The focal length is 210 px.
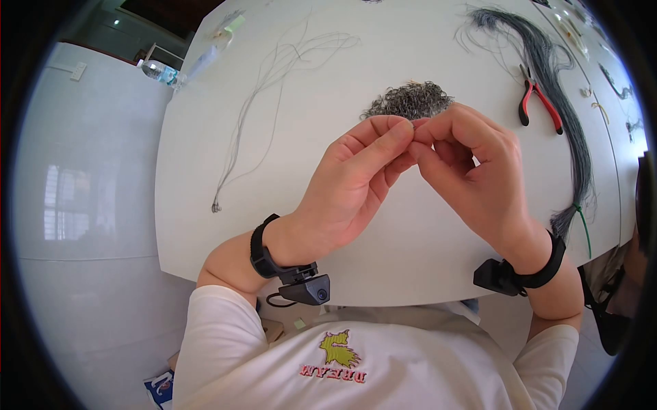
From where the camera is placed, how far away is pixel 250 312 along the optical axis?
230mm

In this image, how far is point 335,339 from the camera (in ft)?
0.68

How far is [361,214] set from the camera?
0.619 feet

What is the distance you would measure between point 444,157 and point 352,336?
0.21m

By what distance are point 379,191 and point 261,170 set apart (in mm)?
211

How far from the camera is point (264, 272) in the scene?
20.2 cm

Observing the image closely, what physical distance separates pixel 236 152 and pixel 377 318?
37.8 cm

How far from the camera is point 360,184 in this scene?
0.15 m

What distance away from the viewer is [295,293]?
22.0 cm

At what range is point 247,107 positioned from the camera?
13.58 inches

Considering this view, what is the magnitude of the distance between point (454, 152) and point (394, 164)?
2.61 inches

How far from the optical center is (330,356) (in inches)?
7.07

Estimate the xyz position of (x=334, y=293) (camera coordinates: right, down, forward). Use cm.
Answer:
(0.1, 12.0, 26.7)

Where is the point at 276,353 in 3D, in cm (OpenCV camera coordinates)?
(-5.9, 15.5, 17.1)

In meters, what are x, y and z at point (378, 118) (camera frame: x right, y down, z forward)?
(0.038, -0.073, 0.165)

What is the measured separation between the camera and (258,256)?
0.21 metres
